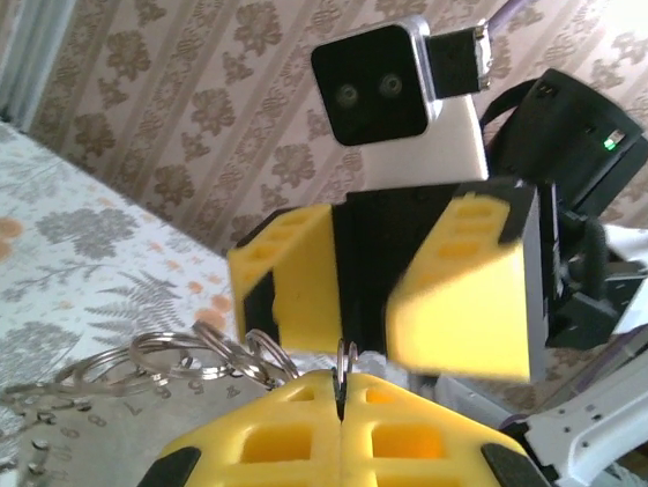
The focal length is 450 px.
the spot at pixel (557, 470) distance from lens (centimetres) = 41.2
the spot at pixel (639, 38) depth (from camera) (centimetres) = 56.3
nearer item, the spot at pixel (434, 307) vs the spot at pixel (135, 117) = spot at pixel (434, 307)
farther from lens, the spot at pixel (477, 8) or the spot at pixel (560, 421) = spot at pixel (477, 8)
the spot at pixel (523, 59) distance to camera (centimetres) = 58.8
